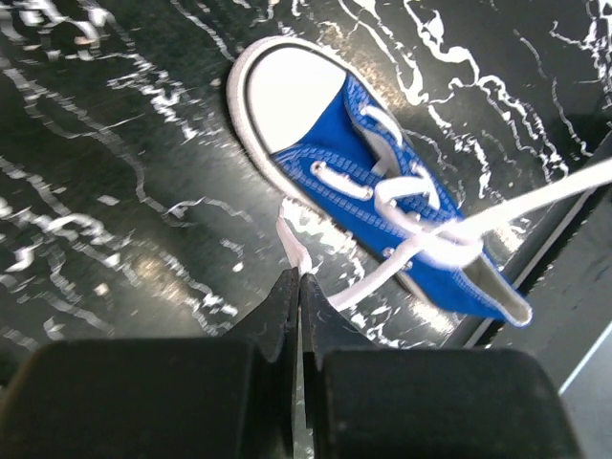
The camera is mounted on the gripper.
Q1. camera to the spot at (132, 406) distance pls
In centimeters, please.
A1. About 3.0 cm.

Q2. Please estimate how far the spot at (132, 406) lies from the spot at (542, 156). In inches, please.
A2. About 15.4 in.

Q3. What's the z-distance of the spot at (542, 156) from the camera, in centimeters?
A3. About 33.6 cm.

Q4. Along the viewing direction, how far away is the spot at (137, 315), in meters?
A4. About 0.254 m.

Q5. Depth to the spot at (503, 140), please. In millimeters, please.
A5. About 320 mm.

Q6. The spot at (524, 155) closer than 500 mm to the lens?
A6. Yes.

